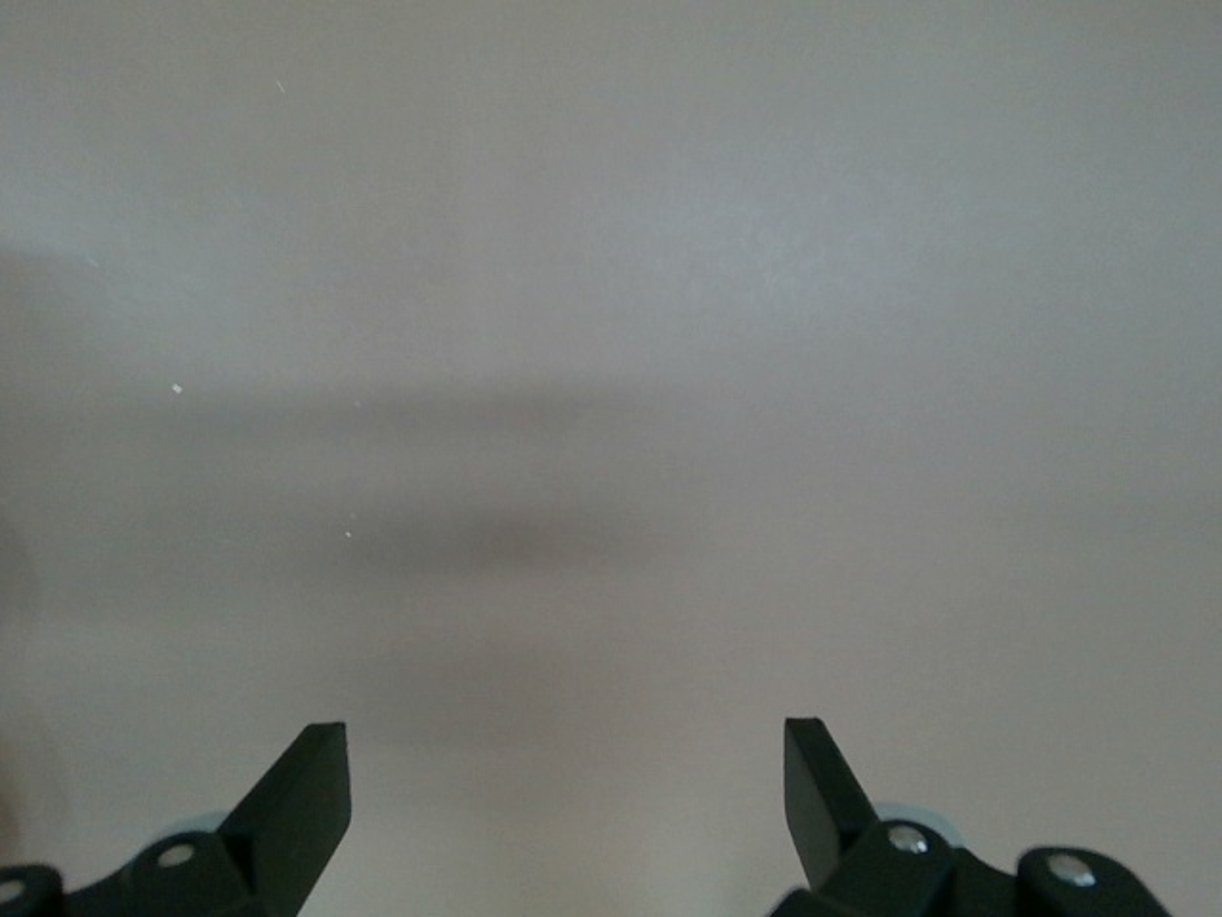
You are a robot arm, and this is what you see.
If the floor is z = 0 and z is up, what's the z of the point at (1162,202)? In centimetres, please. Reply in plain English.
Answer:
Its height is 0.0 centimeters.
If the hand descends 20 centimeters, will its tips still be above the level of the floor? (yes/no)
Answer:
yes
